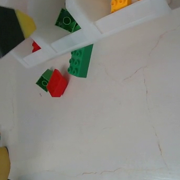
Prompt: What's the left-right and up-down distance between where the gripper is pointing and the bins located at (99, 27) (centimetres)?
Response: left: 1.6 centimetres and up: 1.3 centimetres

